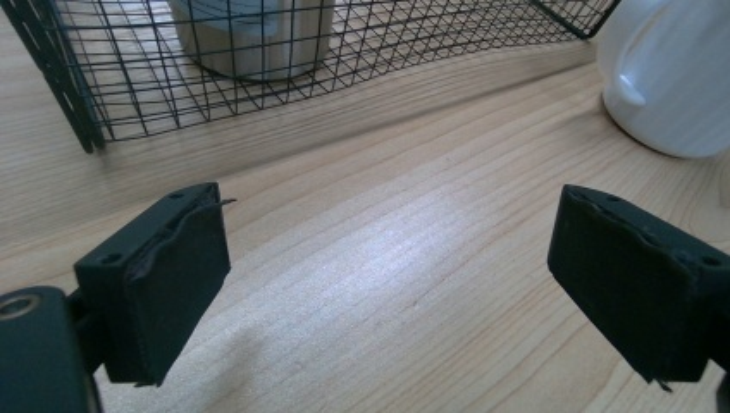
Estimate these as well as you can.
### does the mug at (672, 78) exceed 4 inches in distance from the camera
Yes

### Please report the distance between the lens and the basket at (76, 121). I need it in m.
Approximately 0.144 meters.

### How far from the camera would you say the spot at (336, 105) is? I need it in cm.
Roughly 20.7 centimeters from the viewpoint.

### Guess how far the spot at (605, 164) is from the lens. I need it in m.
The depth is 0.220 meters.

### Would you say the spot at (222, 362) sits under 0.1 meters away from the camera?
No

